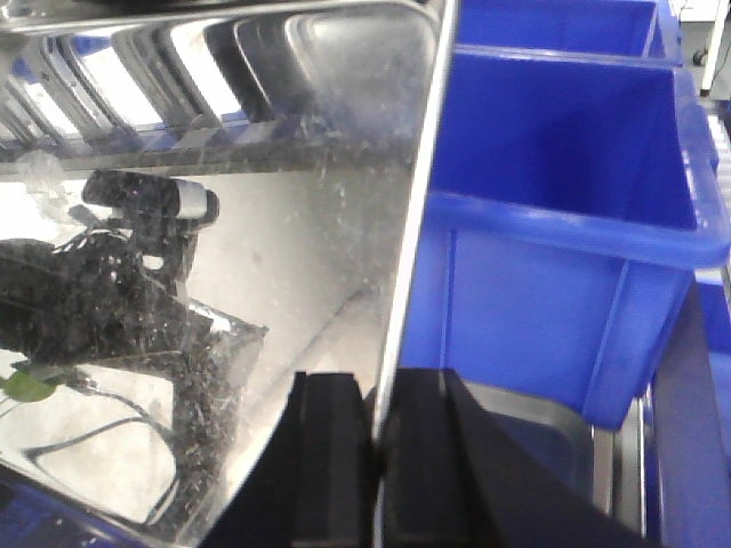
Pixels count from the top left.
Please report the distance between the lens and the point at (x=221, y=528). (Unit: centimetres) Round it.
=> 7 centimetres.
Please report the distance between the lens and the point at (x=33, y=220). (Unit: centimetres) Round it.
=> 24 centimetres.
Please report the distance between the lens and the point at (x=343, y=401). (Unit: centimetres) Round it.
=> 11 centimetres.
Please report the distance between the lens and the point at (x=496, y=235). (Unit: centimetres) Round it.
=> 33 centimetres.
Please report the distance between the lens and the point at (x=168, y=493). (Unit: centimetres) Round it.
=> 21 centimetres.
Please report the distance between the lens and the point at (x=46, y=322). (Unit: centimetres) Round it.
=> 23 centimetres.
